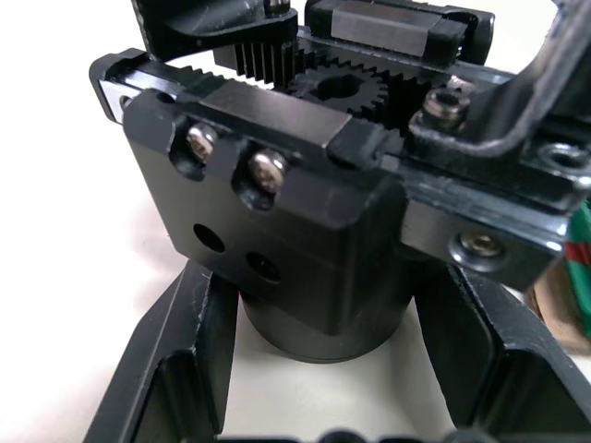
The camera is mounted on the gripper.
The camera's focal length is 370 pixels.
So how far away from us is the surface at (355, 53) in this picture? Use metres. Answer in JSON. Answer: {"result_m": 0.069}
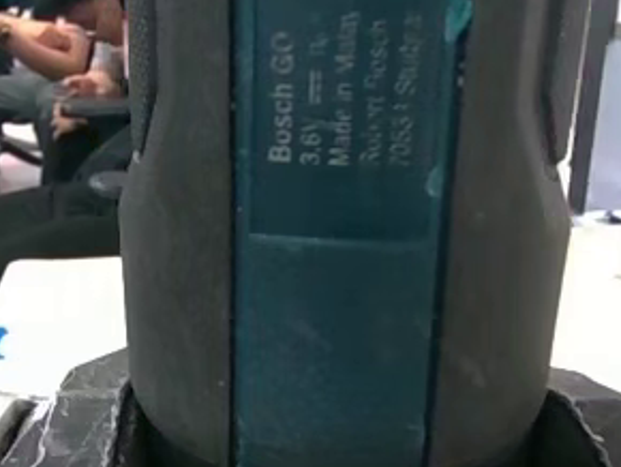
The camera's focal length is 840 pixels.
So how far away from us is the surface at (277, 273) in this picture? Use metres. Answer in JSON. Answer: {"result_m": 0.061}
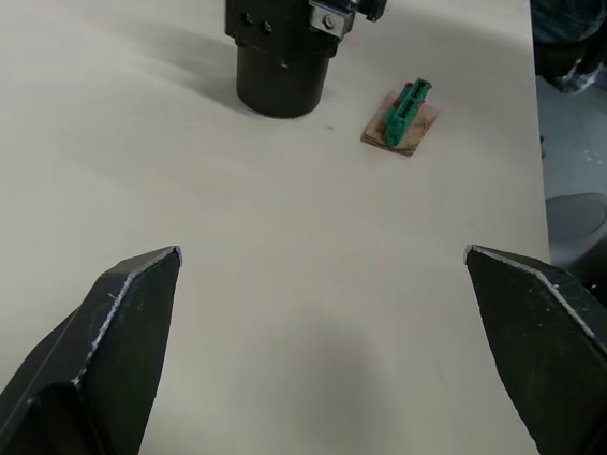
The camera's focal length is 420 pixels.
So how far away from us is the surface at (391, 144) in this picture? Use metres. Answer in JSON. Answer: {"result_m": 0.220}
